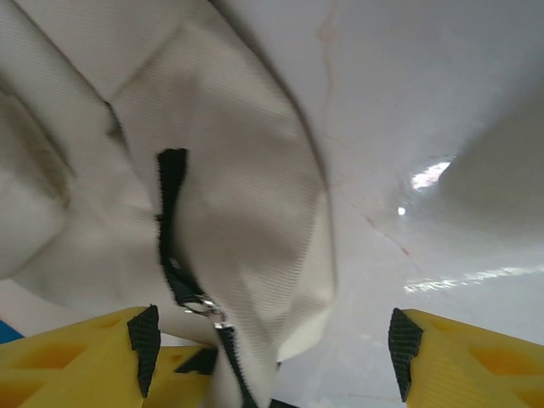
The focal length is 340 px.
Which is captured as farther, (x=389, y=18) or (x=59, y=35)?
(x=59, y=35)

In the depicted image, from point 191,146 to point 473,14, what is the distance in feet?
0.24

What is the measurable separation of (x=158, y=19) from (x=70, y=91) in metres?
0.04

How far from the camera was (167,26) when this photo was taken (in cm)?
8.5

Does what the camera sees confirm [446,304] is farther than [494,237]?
Yes

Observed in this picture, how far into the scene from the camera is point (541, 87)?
63 mm

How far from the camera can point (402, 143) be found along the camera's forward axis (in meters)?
0.09

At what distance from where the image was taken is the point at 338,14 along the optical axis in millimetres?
72

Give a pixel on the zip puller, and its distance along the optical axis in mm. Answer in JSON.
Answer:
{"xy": [202, 306], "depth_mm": 101}

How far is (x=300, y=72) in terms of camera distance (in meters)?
0.09

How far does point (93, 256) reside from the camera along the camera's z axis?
0.13 metres

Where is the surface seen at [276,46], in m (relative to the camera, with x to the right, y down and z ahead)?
(0.002, -0.040, 0.085)

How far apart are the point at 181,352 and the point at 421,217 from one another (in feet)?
0.41

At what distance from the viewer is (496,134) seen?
0.07 meters

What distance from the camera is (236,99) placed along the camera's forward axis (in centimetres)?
9.1

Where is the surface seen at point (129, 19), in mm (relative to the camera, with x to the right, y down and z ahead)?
(-36, -47, 84)

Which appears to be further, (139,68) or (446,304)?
(446,304)

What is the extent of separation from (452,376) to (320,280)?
6.3cm
